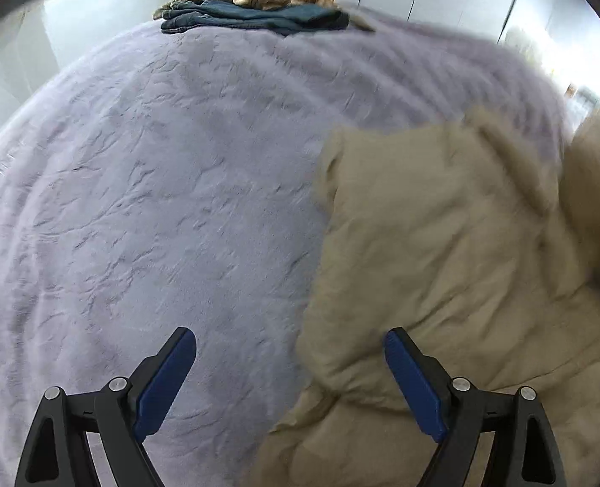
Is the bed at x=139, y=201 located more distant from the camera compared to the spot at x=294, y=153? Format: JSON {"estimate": false}
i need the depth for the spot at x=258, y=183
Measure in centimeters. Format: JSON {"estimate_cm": 22.6}
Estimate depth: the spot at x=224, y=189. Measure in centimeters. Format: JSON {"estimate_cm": 21.7}
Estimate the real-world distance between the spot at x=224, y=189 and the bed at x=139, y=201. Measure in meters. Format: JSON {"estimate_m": 0.079}
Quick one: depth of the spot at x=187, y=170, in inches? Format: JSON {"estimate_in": 8.5}
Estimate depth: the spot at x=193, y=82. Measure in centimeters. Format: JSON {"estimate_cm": 24.0}
